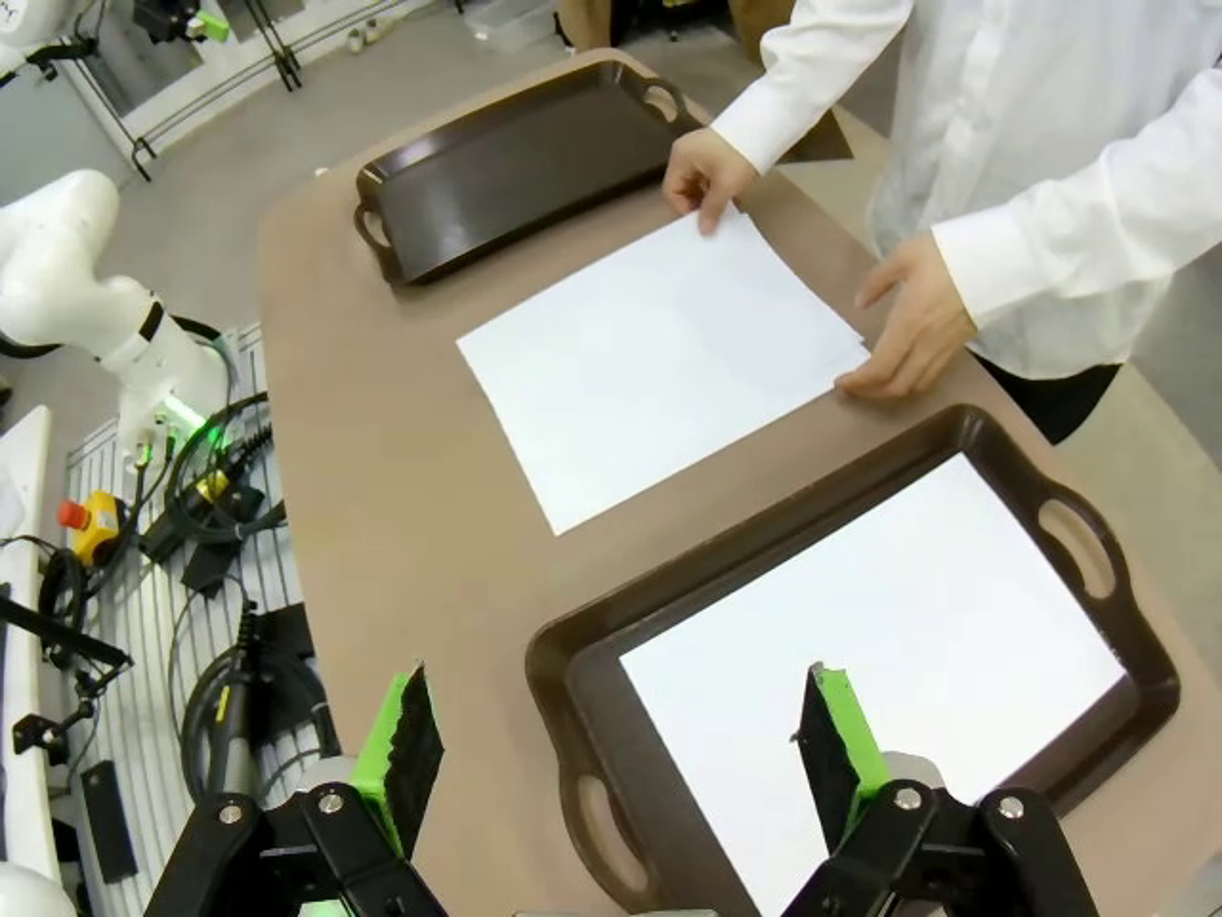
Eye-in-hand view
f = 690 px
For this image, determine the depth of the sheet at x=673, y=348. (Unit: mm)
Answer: Around 590 mm.
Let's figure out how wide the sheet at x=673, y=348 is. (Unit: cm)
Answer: Around 29.8 cm.
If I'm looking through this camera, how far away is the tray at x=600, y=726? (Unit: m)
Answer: Around 0.442 m.
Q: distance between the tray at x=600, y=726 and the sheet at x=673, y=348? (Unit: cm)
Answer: Around 32.1 cm.
